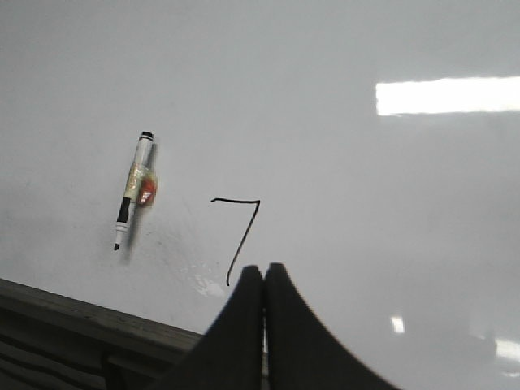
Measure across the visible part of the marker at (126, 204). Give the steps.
Real size ≈ 13.4 cm
Endpoints: (114, 249), (148, 132)
Size in pixels = √((148 - 114)² + (249 - 132)²) = 122 px
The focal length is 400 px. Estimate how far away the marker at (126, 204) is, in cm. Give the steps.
Depth = focal length · real size / size in pixels = 400 · 13.4 / 122 = 43.9 cm
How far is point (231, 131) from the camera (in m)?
0.434
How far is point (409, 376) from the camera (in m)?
0.304
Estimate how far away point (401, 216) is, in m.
0.338
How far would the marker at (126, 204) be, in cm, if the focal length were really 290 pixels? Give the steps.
Depth = focal length · real size / size in pixels = 290 · 13.4 / 122 = 31.9 cm
